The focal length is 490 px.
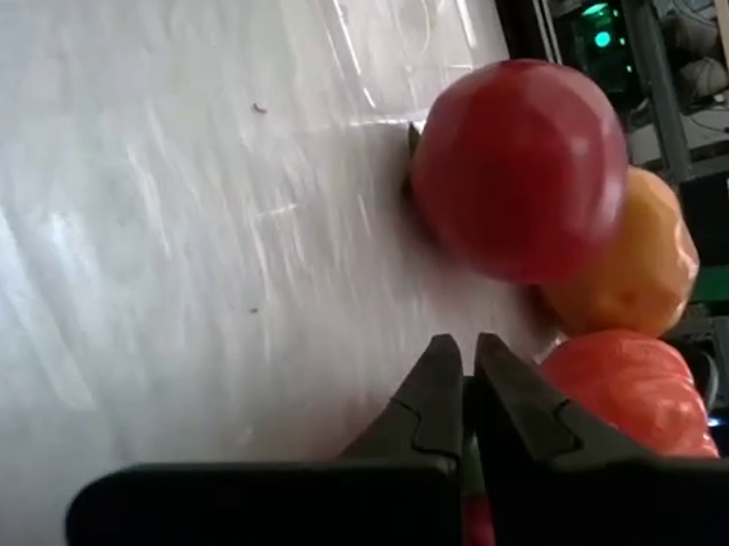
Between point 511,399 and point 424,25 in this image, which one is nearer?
point 511,399

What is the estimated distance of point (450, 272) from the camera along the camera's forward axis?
0.170m

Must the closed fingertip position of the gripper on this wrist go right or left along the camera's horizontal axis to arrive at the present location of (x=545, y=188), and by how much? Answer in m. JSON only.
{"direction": "right", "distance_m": 0.030}

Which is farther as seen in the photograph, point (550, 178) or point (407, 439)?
point (550, 178)

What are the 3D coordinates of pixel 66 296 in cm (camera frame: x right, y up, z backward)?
(-4.9, -0.4, -8.7)

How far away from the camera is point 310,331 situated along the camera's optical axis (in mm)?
121

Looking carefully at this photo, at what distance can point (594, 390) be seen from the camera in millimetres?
158

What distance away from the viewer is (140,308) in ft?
0.312

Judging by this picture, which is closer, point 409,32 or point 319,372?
point 319,372

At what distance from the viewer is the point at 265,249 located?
0.116 m

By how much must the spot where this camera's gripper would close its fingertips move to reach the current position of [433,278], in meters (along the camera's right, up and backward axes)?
(0.001, 0.017, -0.055)

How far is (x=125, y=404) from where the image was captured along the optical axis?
0.091 meters

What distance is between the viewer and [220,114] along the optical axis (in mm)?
113

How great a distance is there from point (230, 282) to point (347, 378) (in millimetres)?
39

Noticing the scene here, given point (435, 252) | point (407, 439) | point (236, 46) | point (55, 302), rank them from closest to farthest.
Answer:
point (407, 439)
point (55, 302)
point (236, 46)
point (435, 252)

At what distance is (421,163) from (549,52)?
0.445 ft

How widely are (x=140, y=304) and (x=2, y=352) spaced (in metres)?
0.021

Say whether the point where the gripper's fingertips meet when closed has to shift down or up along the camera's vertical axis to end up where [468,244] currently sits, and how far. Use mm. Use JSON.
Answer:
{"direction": "up", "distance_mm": 28}

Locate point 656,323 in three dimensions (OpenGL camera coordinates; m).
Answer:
(0.118, -0.021, -0.189)

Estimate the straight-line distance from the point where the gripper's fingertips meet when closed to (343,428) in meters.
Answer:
0.037

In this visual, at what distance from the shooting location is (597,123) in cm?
13.6

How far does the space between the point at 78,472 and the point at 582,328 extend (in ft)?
0.598

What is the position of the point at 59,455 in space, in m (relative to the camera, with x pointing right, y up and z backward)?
(-0.048, -0.029, -0.083)

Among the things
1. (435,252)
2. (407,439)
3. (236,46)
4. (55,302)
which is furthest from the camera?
(435,252)

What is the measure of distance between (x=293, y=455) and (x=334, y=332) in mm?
30

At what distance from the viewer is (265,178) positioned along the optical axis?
119mm
